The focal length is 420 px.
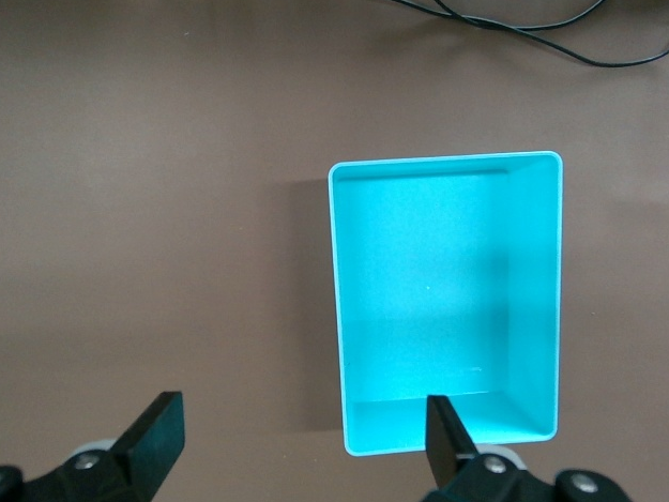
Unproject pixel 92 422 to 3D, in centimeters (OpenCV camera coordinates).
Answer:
(-32.3, 22.9, 54.8)

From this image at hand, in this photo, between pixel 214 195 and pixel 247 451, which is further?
pixel 247 451

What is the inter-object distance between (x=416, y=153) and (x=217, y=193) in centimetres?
25.4

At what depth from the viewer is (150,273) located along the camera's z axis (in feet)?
1.73

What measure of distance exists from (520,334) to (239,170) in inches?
16.07

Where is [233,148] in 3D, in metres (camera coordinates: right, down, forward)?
(-0.124, -0.127, 0.512)

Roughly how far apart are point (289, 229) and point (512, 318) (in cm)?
31.1

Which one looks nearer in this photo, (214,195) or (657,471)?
(214,195)

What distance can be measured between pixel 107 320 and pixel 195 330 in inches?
4.47

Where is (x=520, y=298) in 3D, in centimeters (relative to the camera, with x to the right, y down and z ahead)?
(23.2, 5.9, 51.4)

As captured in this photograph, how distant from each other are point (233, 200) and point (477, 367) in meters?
0.39

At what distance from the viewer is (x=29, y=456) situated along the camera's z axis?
1.807ft

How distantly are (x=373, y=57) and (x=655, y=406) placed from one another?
60.8 centimetres

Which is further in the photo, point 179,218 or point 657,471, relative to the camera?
point 657,471

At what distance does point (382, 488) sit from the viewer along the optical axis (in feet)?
1.88

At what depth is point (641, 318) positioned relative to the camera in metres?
0.55

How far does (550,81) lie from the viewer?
1.684ft

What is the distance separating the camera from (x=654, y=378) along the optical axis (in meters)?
0.56

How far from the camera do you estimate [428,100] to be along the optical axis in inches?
20.15

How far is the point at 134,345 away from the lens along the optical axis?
21.16 inches

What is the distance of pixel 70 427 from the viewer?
0.55 meters
